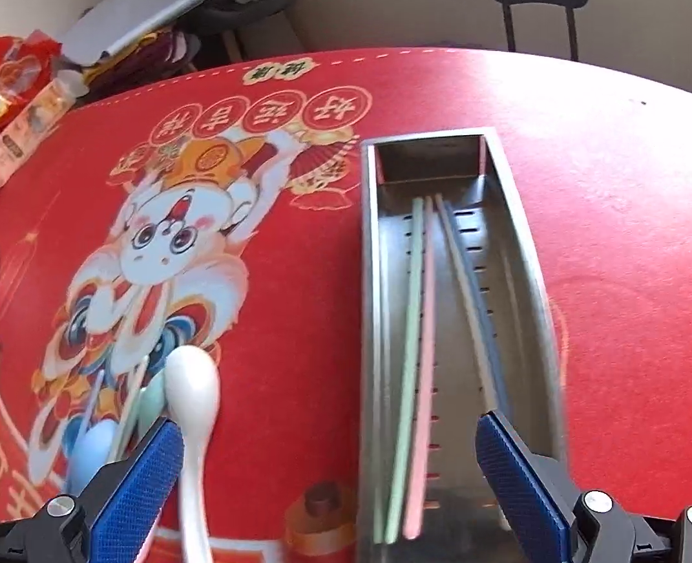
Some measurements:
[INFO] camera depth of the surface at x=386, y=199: 29.9 cm
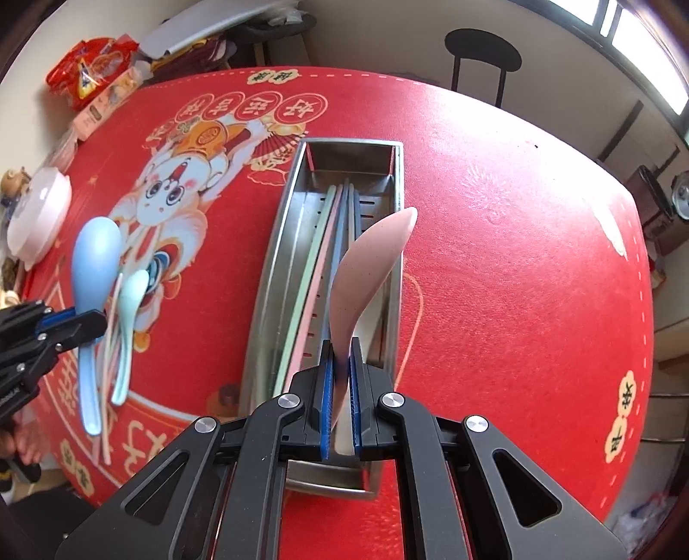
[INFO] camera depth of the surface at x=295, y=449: 6.4 cm
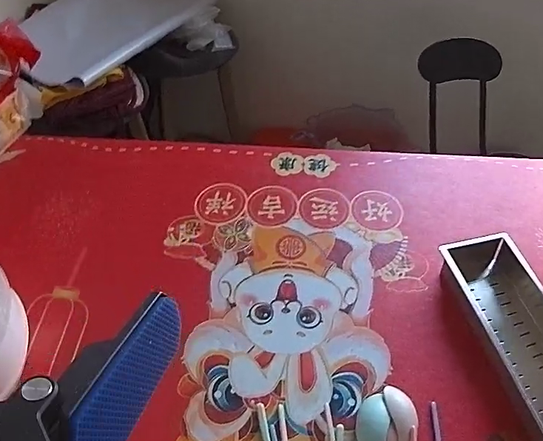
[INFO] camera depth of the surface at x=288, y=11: 125.2 cm
